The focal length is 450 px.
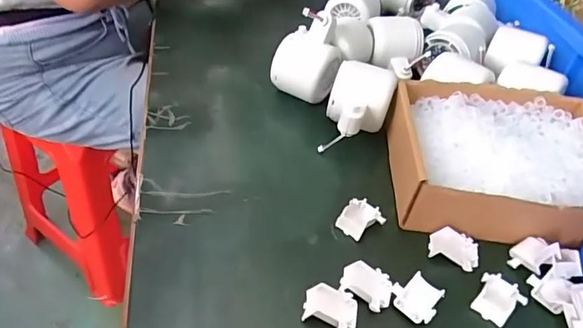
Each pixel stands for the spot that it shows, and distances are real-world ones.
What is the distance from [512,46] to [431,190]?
264mm

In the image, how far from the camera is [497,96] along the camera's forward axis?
0.42m

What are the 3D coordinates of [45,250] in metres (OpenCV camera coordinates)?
(-0.649, 0.227, 1.146)

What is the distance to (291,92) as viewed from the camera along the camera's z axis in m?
0.46

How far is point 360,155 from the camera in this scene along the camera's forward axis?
42.1cm

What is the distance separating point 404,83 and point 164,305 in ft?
0.92

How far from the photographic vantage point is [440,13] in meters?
0.56

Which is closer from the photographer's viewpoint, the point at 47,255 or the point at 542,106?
the point at 542,106

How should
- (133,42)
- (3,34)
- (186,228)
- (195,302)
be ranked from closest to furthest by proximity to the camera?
1. (195,302)
2. (186,228)
3. (3,34)
4. (133,42)

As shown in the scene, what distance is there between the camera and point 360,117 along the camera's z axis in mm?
389

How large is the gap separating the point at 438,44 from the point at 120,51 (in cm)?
49.8

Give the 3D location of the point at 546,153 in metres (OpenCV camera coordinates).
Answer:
(0.203, -0.008, 0.377)

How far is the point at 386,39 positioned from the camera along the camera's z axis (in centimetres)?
50.6

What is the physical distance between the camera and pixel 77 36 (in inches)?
26.12

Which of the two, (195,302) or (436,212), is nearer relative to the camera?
(195,302)

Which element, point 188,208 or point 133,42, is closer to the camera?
point 188,208

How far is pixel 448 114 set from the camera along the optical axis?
40.2 centimetres

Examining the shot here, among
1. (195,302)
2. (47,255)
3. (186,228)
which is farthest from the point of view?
(47,255)

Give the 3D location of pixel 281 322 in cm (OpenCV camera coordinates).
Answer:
(-0.7, 10.1, 28.7)

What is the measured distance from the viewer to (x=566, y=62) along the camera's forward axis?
0.47m

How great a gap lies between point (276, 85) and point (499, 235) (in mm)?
242

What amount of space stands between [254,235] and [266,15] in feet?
1.24

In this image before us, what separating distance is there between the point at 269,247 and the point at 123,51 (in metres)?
0.54
